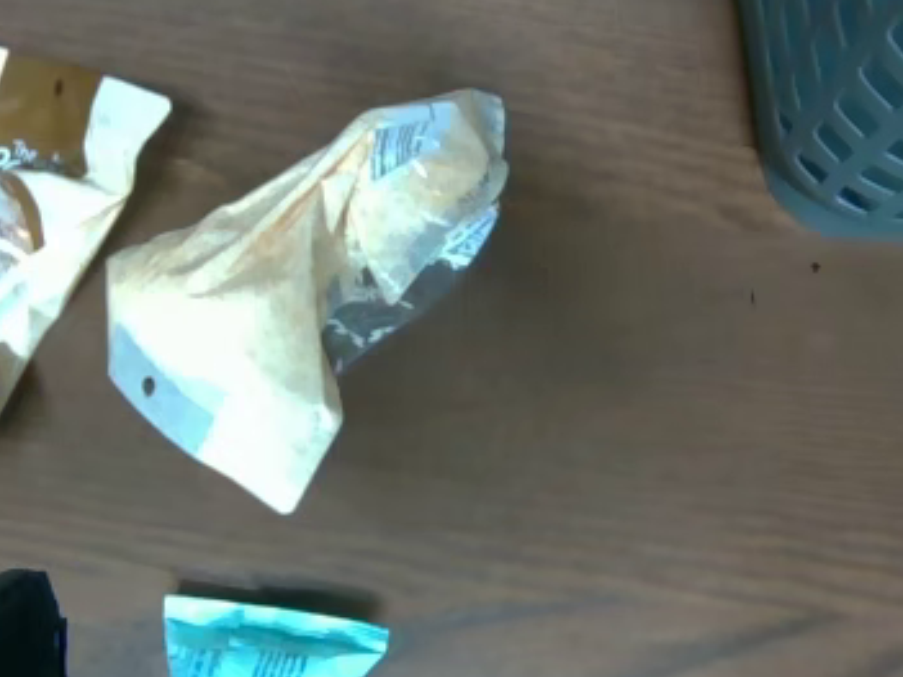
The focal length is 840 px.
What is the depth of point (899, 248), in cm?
41.6
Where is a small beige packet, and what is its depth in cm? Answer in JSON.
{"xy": [253, 299], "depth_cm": 31.5}
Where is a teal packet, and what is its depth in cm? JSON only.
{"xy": [263, 660], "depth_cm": 29.2}
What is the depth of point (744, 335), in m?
0.39
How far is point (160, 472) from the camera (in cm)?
35.0
